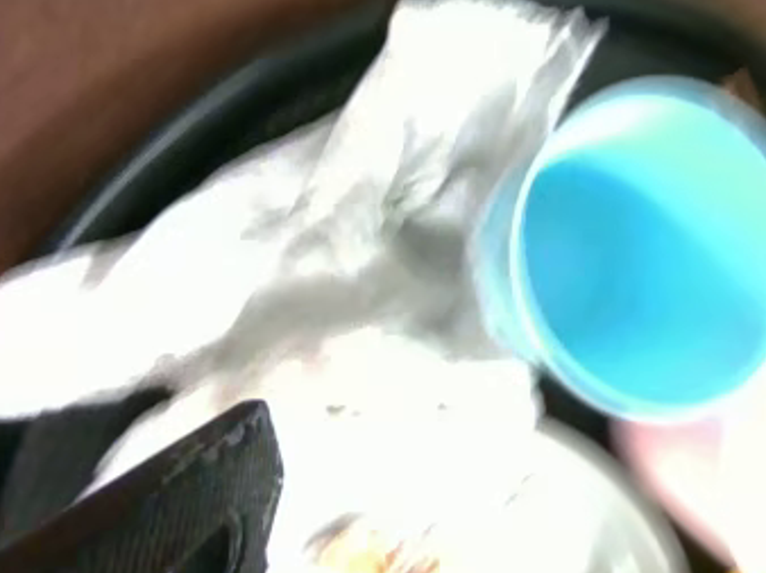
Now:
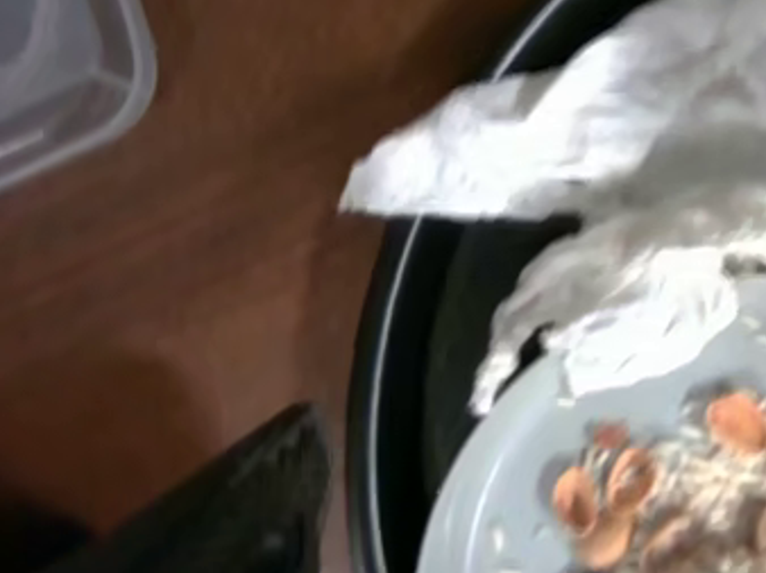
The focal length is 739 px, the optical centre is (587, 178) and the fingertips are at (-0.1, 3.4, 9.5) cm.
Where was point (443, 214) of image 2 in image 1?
out of view
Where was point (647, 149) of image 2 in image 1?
[240, 308]
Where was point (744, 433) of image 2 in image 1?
[361, 570]
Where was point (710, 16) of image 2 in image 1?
[290, 179]
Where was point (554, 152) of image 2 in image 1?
[134, 325]
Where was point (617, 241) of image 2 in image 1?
[208, 408]
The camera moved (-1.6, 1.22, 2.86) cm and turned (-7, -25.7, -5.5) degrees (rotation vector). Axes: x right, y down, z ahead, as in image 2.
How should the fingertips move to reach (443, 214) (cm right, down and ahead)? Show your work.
Same point in image 1: out of view, so can't triangulate
Estimated depth ~ 19.1 cm
Right of the camera = (x - centre x) * depth / focal length = (443 - 587) * 19.1 / 739 = -3.7 cm
Down from the camera = (y - centre y) * depth / focal length = (214 - 178) * 19.1 / 739 = 0.9 cm
Offset = (right, down, depth) - fingertips = (-3.7, 0.9, 19.1) - (-0.1, 3.4, 9.5) = (-3.6, -2.5, 9.6) cm
Between the fingers? no
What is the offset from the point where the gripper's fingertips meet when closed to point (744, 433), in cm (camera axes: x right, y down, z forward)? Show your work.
Same point in image 1: (361, 570)
Lens distortion: small
With the camera's turn undone = (361, 570) rotated by (7, 25.7, 5.5) degrees = (674, 441)
Shift in x = 674 - 744 = -70 px
Pixels from centre = 674 - 587 = 87 px
Depth = (focal length * move right - pixels from centre * move ahead) / shift = (739 * (-1.6) - 87 * 2.86) / (-70) = (-1182.4 - 248.82) / (-70) = -1431.22 / (-70) = 20.4 cm
Right of the camera = (x - centre x) * depth / focal length = (744 - 587) * 20.4 / 739 = 4.3 cm
Down from the camera = (y - centre y) * depth / focal length = (433 - 178) * 20.4 / 739 = 7.0 cm
Offset = (right, down, depth) - fingertips = (4.3, 7.0, 20.4) - (-0.1, 3.4, 9.5) = (4.4, 3.6, 10.9) cm
Between the fingers? no
